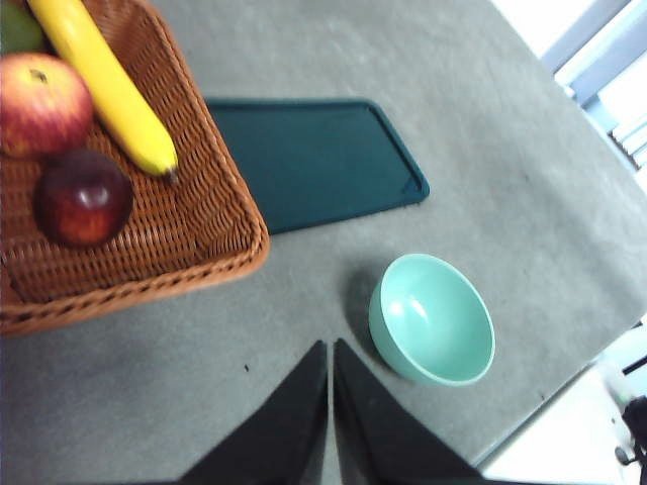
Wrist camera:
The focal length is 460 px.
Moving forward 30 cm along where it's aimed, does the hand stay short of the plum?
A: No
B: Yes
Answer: A
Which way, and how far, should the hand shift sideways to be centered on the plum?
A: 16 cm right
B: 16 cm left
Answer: B
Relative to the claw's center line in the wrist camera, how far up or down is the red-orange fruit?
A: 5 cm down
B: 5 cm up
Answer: B
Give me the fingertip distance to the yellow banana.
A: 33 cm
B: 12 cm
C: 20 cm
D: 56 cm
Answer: A
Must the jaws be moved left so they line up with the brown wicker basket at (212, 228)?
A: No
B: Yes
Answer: B
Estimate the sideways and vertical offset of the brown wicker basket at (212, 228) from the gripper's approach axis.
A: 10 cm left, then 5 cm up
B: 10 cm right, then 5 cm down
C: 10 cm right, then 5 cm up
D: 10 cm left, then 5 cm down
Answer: D
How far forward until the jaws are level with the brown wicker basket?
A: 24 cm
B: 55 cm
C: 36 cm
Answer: A
